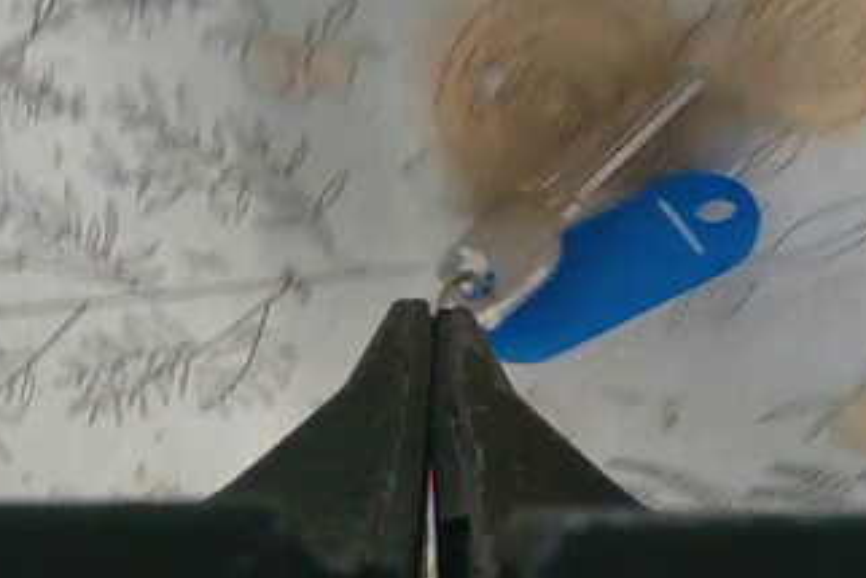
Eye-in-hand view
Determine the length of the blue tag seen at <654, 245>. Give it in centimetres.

~4.4 centimeters

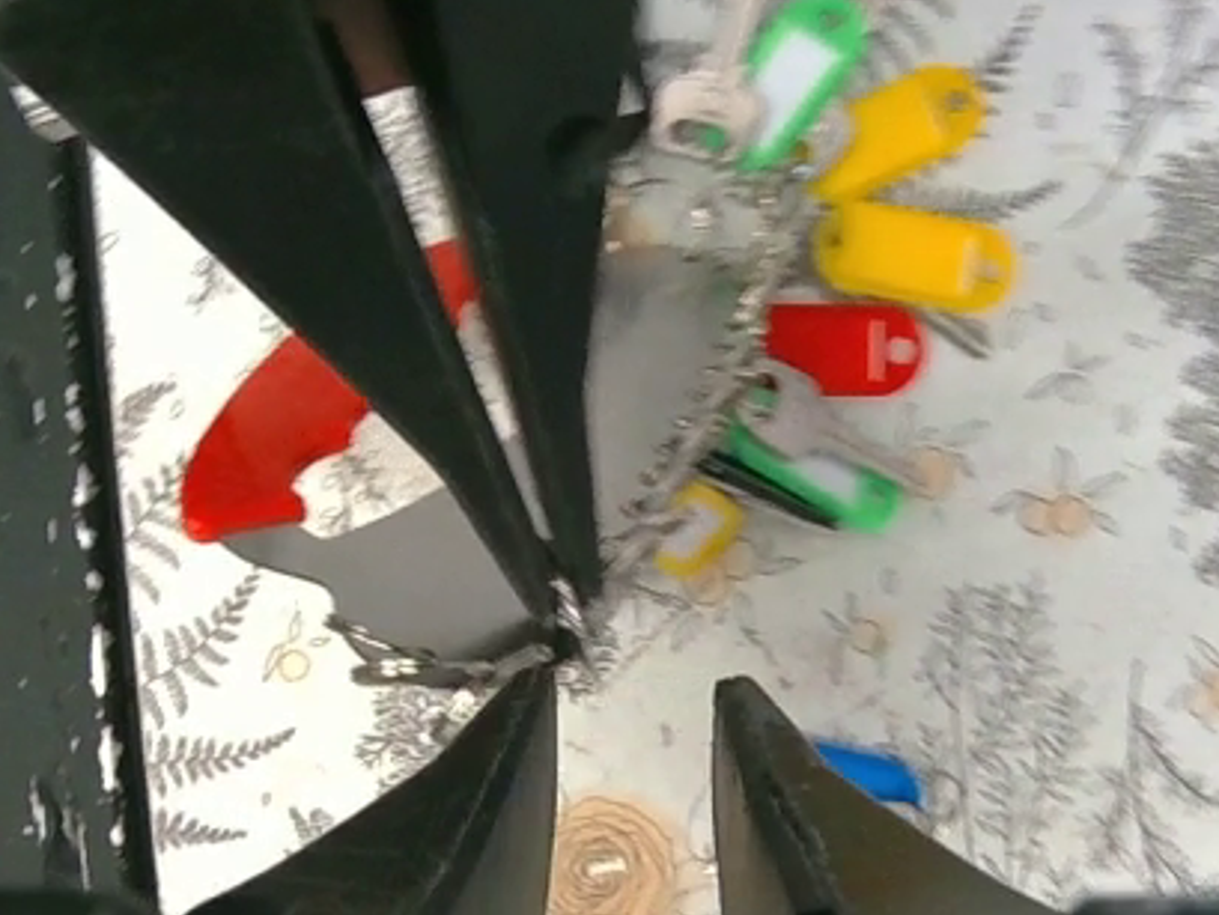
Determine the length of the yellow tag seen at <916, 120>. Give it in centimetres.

~3.8 centimeters

